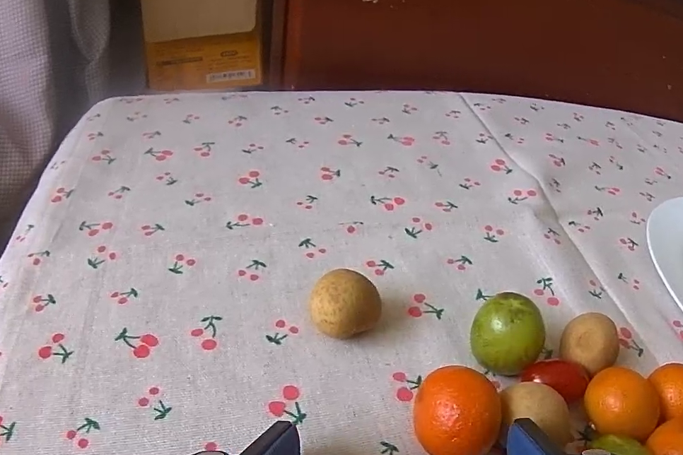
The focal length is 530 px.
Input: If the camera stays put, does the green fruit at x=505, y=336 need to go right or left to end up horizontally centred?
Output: left
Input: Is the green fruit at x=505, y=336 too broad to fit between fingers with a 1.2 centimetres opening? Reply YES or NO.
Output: YES
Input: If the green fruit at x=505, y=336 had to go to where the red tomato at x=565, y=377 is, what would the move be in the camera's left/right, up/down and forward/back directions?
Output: right: 2.3 centimetres / down: 1.5 centimetres / back: 0.2 centimetres
